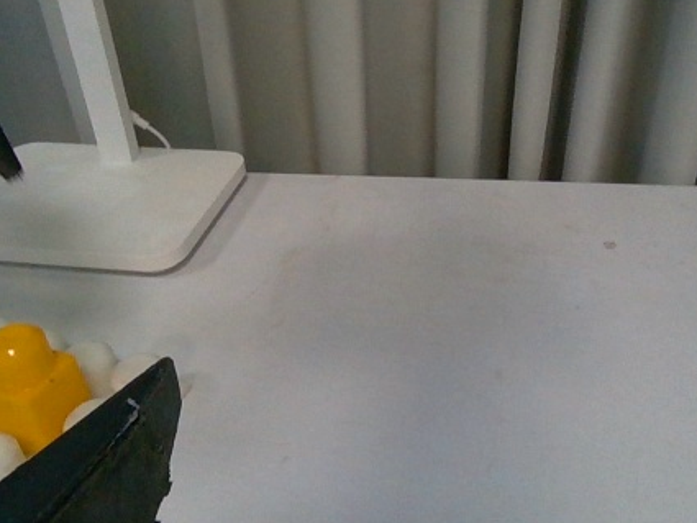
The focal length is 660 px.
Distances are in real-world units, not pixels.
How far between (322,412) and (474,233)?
0.190 meters

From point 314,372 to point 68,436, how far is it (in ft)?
0.880

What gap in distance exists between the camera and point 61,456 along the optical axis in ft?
0.257

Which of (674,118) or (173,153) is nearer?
(674,118)

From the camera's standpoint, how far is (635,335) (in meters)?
0.357

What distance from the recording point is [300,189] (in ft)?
1.728

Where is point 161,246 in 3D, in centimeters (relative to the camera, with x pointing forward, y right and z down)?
(42.4, -11.9, -1.0)

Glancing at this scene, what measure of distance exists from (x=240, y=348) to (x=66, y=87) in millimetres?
352

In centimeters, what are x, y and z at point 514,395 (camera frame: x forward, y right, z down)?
(32.5, 8.3, 6.7)

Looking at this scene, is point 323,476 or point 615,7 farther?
point 615,7

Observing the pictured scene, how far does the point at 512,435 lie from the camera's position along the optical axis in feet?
0.997

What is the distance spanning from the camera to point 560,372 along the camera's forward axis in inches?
13.22

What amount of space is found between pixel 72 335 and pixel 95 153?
0.734ft

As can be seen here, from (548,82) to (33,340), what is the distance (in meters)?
0.397

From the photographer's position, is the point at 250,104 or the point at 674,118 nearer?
the point at 674,118

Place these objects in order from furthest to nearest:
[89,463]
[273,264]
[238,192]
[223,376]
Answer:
[238,192], [273,264], [223,376], [89,463]

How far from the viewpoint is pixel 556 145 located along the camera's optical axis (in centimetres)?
53.6

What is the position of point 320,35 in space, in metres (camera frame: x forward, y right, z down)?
(0.519, -0.022, -0.182)

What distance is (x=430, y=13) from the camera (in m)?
0.510

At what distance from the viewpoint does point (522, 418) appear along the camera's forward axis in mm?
312

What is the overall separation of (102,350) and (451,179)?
311mm

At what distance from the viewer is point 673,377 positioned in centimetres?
32.9

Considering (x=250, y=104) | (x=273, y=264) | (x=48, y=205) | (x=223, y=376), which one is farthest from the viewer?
(x=250, y=104)
